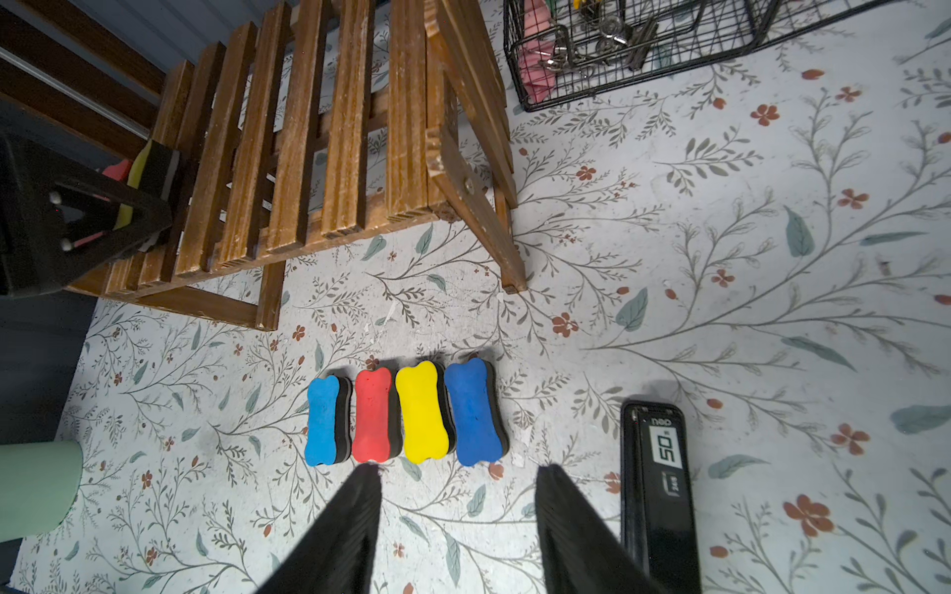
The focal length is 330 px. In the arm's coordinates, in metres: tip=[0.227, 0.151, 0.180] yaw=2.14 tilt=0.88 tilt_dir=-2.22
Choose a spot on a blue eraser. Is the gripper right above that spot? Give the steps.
Blue eraser: at (480, 442)
Going straight down, the gripper lands at: (553, 444)
Gap right in the image ≈ -0.048 m
Gap up in the image ≈ 0.001 m
Image right, in the arm's axes = (cos(yaw), sin(yaw)) = (cos(2.14), sin(2.14)) = (-0.539, 0.842)
Image up, in the arm's axes = (-sin(yaw), cos(yaw)) = (-0.842, -0.539)
Move = gap right · image right + gap up · image up = -0.048 · (-0.539, 0.842) + 0.001 · (-0.842, -0.539) = (0.025, -0.041) m
Goal = tip + move = (0.227, 0.151) + (0.025, -0.041) = (0.252, 0.110) m
Distance to move = √(0.025² + (-0.041)²) = 0.048 m
Lined up (within 0.02 m)? 0.048 ≥ 0.02, so no
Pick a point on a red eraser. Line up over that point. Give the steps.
Red eraser: at (378, 440)
Going straight down, the gripper lands at: (553, 444)
Gap right in the image ≈ -0.139 m
Gap up in the image ≈ 0.000 m
Image right, in the arm's axes = (cos(yaw), sin(yaw)) = (cos(2.14), sin(2.14)) = (-0.539, 0.842)
Image up, in the arm's axes = (-sin(yaw), cos(yaw)) = (-0.842, -0.539)
Move = gap right · image right + gap up · image up = -0.139 · (-0.539, 0.842) + 0.000 · (-0.842, -0.539) = (0.075, -0.117) m
Goal = tip + move = (0.227, 0.151) + (0.075, -0.117) = (0.302, 0.034) m
Distance to move = √(0.075² + (-0.117)²) = 0.139 m
Lined up already (within 0.02 m)? 0.139 ≥ 0.02, so no
